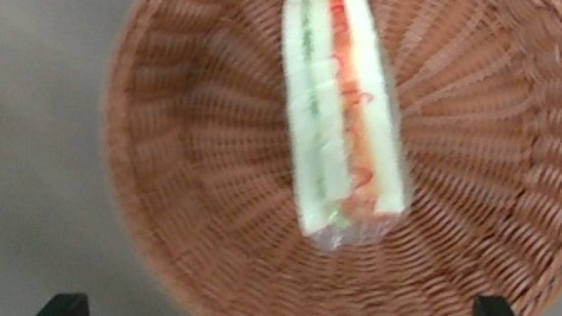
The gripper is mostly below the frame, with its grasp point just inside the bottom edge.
Input: Am I to the right of the sandwich, meaning I should slide left?
Output: no
Input: Ignoring left-right and up-down, how far ahead of the fingers along the gripper's pointing direction is the sandwich?
Output: 15.8 cm
Input: Based on this wrist cam shot, is the round reddish-brown basket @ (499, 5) left of where the TCP is now?
Output: no
